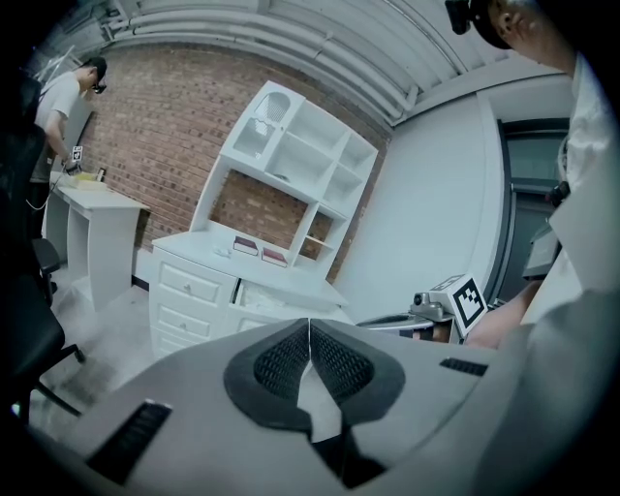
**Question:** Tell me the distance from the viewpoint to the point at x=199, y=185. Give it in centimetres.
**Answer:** Roughly 95.4 cm.

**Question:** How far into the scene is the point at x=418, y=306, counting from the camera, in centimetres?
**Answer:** Roughly 20.2 cm.

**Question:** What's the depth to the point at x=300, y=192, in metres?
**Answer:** Roughly 0.943 m.

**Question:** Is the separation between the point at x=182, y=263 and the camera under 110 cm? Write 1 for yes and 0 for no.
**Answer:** 1

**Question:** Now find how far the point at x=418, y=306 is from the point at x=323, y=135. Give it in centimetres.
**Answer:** Roughly 140.0 cm.

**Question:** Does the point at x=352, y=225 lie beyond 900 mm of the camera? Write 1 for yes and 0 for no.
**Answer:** 1

